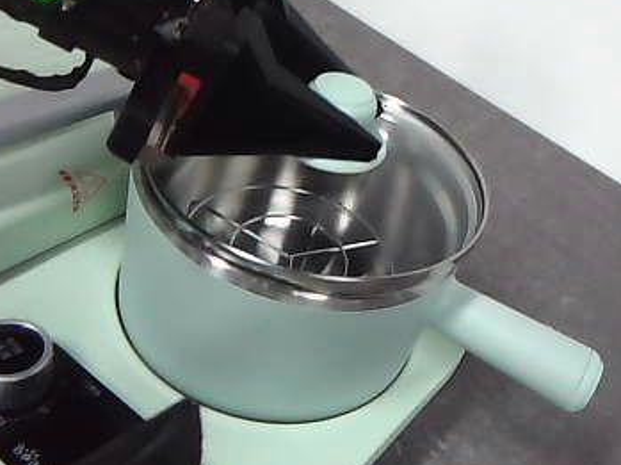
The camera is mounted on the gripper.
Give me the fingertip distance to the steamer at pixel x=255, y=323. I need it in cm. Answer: 21.1 centimeters
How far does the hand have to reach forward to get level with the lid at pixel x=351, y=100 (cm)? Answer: 23.7 centimeters
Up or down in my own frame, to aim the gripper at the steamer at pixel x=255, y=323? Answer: down
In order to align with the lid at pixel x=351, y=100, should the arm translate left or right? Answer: left
